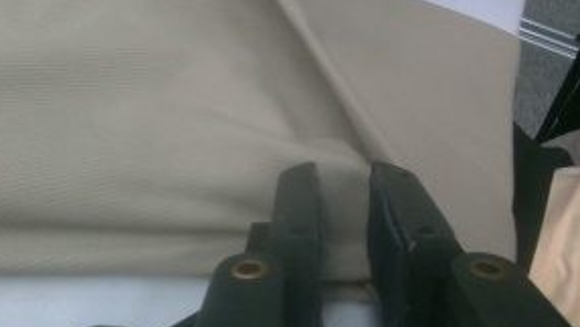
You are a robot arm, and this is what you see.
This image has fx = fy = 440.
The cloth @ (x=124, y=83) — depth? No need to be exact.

~11cm

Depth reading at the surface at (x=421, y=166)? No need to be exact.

~12cm

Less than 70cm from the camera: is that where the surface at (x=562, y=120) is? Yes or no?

yes

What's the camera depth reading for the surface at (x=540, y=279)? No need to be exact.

~21cm

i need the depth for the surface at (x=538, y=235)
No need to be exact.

~21cm

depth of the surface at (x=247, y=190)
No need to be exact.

~10cm

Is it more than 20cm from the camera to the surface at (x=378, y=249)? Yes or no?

no

